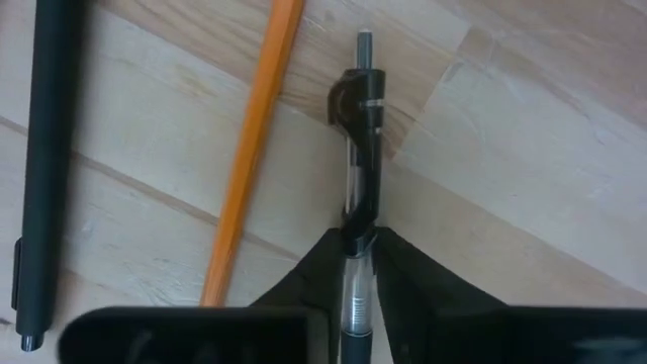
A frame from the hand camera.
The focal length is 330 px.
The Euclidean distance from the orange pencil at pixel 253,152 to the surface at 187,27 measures 0.034 m.
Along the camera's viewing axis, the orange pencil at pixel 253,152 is 0.088 m out.
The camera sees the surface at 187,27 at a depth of 0.080 m.
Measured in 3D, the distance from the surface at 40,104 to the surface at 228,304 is 0.075 m.
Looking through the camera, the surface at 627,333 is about 0.036 m away.
